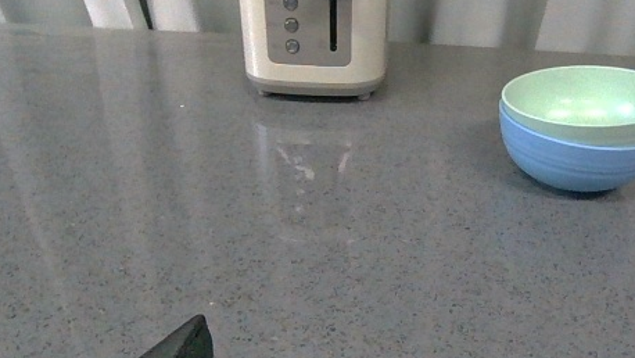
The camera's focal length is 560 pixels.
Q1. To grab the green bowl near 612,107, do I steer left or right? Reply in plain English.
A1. For alignment with the green bowl near 612,107, the direction of travel is right.

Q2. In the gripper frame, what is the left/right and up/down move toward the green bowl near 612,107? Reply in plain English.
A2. To center the green bowl near 612,107 on the tool axis, the gripper moves 18.7 cm right and 8.4 cm down.

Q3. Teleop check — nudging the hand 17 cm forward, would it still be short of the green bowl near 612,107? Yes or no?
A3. Yes

